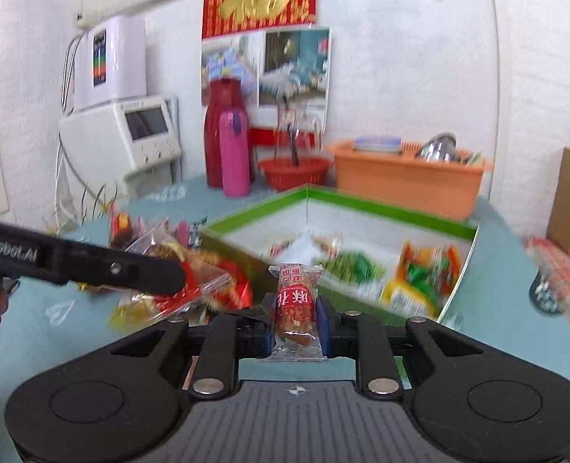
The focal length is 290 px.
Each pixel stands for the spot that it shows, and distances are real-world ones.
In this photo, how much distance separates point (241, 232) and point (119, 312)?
191 millimetres

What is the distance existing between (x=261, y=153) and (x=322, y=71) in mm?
284

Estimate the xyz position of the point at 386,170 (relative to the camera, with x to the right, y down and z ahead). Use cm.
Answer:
(17.4, -10.5, 48.6)

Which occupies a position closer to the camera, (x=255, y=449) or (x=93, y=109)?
(x=255, y=449)

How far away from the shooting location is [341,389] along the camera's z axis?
5.6cm

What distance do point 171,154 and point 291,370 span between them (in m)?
0.836

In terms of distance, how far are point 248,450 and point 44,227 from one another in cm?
128.0

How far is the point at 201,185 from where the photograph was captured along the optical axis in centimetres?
80.8

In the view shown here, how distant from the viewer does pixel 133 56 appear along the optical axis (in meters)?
0.731

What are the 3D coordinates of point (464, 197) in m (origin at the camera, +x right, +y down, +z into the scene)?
(0.316, -0.060, 0.457)

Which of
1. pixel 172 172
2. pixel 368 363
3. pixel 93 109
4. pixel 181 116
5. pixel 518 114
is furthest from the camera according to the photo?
pixel 172 172

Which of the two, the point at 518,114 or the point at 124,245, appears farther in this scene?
the point at 518,114

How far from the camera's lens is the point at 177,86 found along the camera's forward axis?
857mm

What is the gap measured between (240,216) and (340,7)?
626 mm

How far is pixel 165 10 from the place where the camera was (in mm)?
758

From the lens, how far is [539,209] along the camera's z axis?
588 mm

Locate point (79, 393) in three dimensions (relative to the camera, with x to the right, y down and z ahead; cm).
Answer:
(-4.4, 3.4, 4.5)

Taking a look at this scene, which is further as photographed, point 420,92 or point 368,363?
point 420,92

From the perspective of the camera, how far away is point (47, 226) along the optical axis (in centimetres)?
90.6

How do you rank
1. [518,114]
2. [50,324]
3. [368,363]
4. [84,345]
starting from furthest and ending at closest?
[518,114]
[50,324]
[84,345]
[368,363]

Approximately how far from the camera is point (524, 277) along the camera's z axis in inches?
12.36

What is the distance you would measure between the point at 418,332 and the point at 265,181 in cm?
73.8

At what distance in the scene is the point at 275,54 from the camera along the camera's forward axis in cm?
69.5
